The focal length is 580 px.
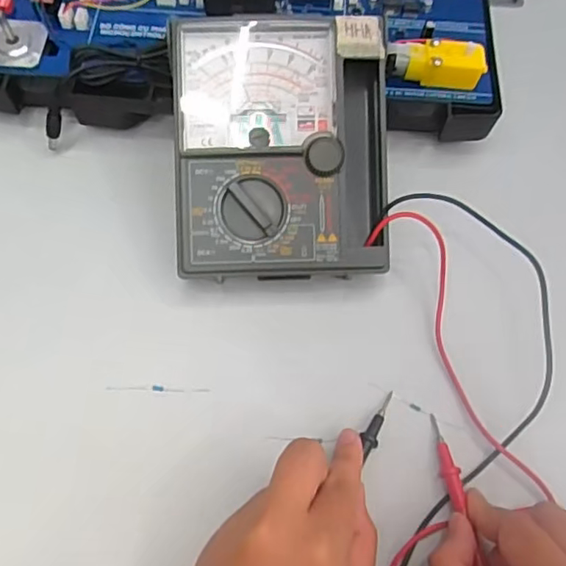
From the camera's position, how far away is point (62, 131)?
394 millimetres

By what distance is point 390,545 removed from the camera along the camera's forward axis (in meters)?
0.296

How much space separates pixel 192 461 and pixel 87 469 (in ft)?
0.189

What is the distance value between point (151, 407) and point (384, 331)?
0.143 meters

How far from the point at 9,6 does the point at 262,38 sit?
192 millimetres

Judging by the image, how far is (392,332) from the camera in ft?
1.135

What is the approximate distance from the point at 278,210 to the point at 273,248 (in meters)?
0.022

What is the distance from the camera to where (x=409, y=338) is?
1.129 ft

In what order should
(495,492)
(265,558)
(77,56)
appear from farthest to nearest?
(77,56) > (495,492) > (265,558)

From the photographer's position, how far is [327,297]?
13.95 inches

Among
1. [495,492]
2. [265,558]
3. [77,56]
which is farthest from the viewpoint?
[77,56]

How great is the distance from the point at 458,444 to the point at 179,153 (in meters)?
0.225

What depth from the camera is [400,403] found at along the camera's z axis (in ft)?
1.079

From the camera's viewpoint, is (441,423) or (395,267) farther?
(395,267)

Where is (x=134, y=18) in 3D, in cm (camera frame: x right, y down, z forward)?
(-10.2, -18.2, 39.6)

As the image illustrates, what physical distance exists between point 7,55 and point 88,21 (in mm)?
58

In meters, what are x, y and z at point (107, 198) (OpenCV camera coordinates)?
(-0.115, -0.055, 0.378)

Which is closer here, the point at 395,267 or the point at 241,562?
the point at 241,562

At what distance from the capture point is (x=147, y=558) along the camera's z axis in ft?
0.974

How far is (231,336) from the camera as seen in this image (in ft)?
1.124

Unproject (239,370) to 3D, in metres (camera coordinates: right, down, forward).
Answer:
(-0.025, 0.051, 0.334)

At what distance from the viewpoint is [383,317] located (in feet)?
1.148

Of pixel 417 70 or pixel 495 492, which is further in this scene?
pixel 417 70
